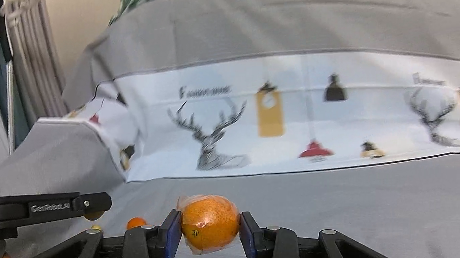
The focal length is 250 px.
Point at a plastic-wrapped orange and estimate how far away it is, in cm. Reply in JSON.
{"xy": [210, 223], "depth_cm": 12.3}
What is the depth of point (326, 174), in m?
0.486
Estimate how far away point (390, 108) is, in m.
0.517
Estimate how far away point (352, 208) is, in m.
0.385
